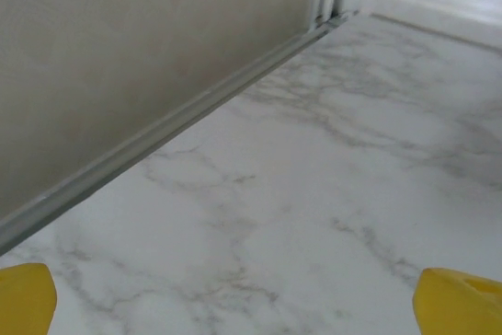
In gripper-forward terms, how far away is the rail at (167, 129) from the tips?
approx. 0.223 m
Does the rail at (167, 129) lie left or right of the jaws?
left
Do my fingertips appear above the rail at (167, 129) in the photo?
no
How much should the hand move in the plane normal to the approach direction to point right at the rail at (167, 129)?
0.060 m to the left / 0.049 m down
